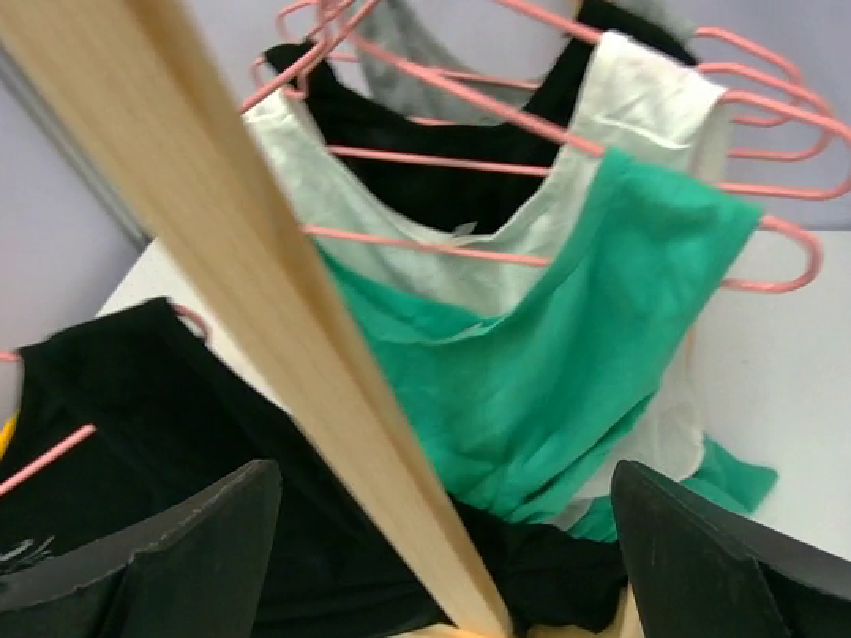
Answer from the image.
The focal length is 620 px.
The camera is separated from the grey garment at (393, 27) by 0.415 m.
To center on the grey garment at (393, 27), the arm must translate left.
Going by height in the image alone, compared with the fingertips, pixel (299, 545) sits lower.
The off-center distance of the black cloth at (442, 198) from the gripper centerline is 0.003 m to the left.
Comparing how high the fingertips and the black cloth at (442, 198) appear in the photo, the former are lower.
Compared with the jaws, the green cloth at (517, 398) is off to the right.
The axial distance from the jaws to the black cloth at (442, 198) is 0.289 m.
